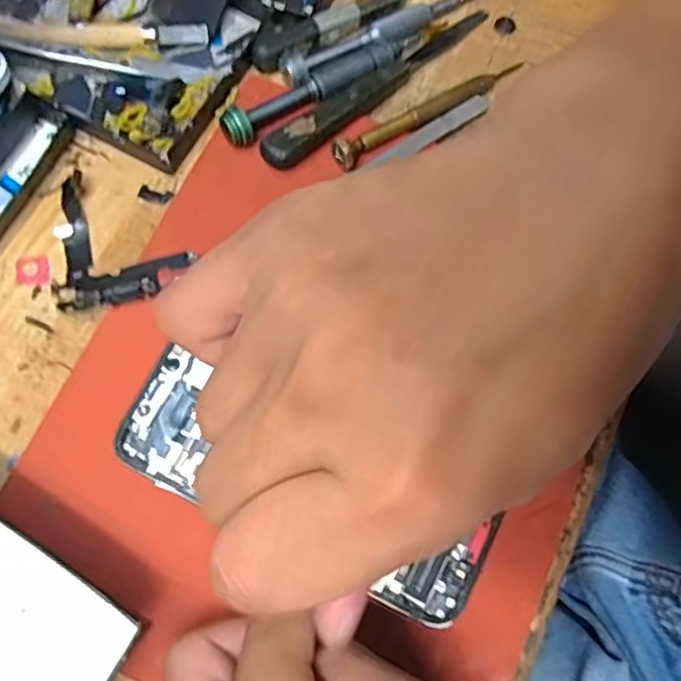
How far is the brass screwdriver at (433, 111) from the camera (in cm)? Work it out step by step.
Opposite edges: (340, 166), (521, 62)
Actual size across the view ≈ 9.8 cm
Apparent size = sqrt((521 - 340)^2 + (166 - 62)^2) = 209 px
Focal length ≈ 690 px
Depth = focal length * actual size / apparent size = 690 * 9.8 / 209 = 32.4 cm
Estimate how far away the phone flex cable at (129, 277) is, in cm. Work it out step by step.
Opposite edges: (64, 253), (196, 254)
Actual size across the view ≈ 5.7 cm
Apparent size = sqrt((196 - 64)^2 + (254 - 253)^2) = 132 px
Depth = focal length * actual size / apparent size = 690 * 5.7 / 132 = 29.8 cm
